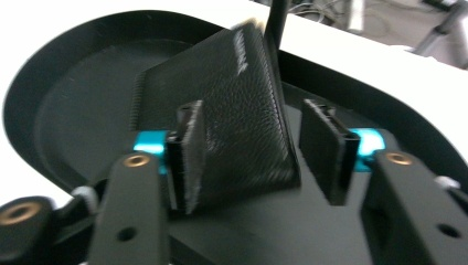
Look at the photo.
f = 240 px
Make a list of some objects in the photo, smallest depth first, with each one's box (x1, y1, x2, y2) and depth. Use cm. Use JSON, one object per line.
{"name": "black leather wallet", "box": [134, 22, 300, 205], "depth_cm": 12.2}
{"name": "black round tray", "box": [4, 11, 468, 265], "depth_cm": 17.8}

